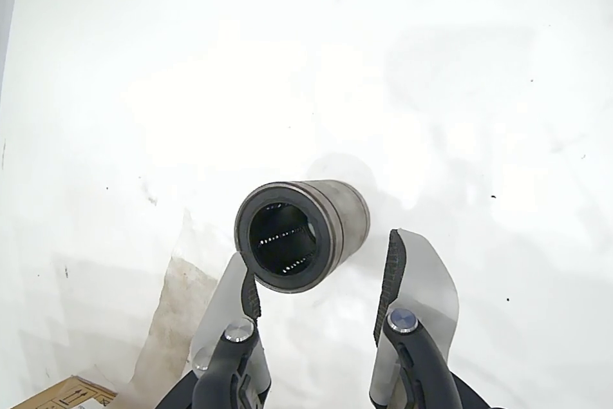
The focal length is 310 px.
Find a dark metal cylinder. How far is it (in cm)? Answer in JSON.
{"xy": [295, 232], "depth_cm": 18.9}
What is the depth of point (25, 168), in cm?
31.2
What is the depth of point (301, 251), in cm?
18.4
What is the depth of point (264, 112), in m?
0.20
